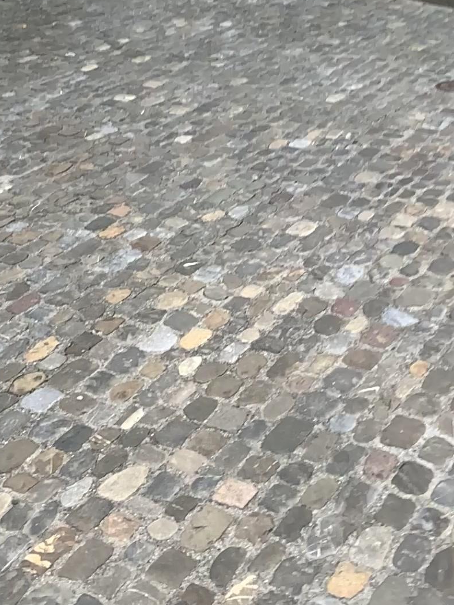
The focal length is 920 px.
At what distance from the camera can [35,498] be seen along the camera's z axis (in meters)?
2.19

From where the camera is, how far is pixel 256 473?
87.9 inches

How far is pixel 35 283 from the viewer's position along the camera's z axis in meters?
3.11

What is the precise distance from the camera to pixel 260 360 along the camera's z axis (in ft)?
8.71

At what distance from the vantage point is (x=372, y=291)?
297 cm

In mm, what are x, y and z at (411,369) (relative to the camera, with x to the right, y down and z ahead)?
(516, 188, 2579)

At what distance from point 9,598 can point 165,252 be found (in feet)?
5.17

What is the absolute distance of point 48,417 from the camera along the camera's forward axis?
2460 mm

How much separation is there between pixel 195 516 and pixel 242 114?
2698mm

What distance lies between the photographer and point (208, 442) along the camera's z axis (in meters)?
2.34

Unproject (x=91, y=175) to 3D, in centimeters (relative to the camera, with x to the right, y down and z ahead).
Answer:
(-58, -55, 395)

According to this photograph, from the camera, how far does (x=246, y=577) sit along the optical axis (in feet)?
6.39

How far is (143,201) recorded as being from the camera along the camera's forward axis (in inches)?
145

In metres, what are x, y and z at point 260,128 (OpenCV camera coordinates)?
(0.15, -0.82, 4.28)
